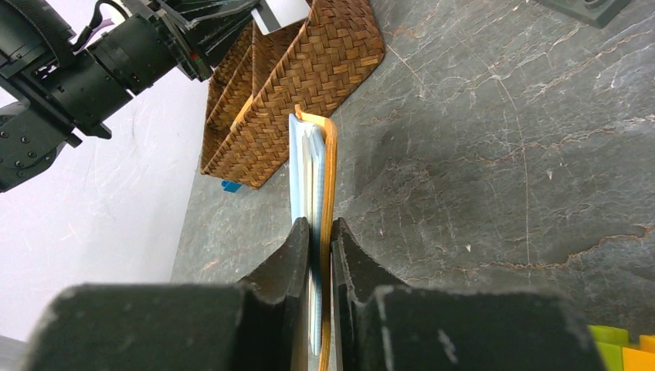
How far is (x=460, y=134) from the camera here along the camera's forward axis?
0.22 m

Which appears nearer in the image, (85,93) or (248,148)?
(85,93)

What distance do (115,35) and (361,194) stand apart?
263 mm

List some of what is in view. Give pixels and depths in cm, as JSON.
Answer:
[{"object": "card holder", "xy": [324, 171], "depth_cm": 12.3}]

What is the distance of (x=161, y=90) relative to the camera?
32.73 inches

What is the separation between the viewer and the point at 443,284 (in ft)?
0.65

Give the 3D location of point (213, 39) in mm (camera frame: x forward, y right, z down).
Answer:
(321, -108, -143)

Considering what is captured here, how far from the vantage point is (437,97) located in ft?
0.79

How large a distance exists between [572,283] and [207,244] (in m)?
0.54

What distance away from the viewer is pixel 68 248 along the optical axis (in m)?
0.70

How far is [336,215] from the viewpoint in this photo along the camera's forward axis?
0.993ft

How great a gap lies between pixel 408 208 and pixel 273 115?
0.573 ft

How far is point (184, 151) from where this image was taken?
0.85m

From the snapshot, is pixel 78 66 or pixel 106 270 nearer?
pixel 78 66

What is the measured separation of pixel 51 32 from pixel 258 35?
0.616 feet

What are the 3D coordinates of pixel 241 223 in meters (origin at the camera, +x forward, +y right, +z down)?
(0.479, -0.121, 0.053)

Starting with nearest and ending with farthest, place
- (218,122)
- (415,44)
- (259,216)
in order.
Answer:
(415,44)
(259,216)
(218,122)

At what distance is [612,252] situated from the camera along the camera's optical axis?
0.460ft
